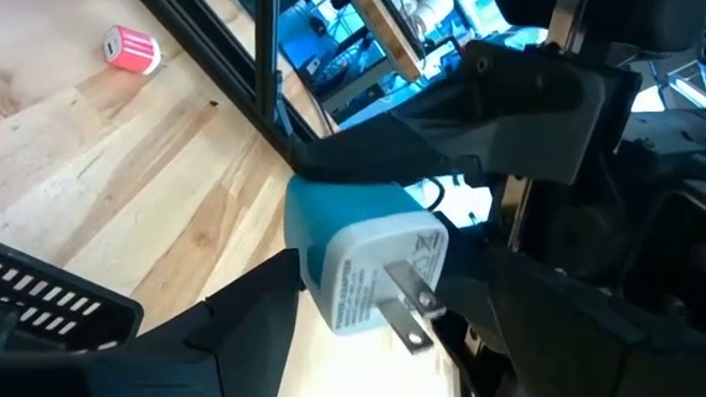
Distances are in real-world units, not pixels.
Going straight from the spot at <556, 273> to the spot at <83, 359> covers 3.3 inches.
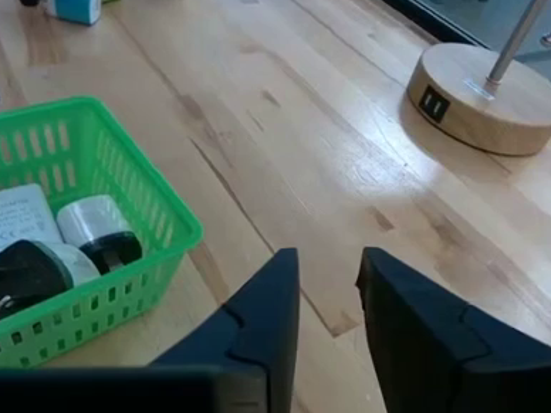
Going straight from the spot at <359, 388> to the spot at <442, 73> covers 11.7 inches.
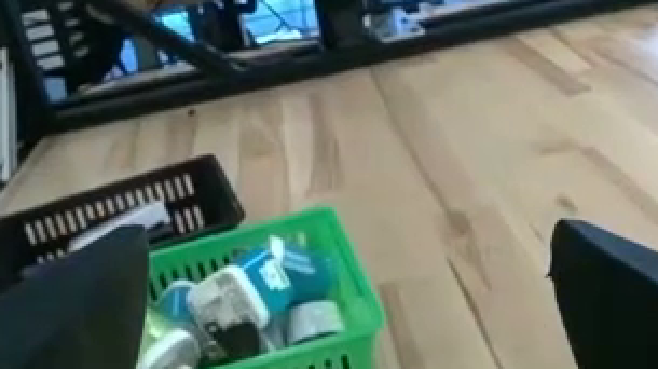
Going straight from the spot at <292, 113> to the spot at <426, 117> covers 5.6 inches.
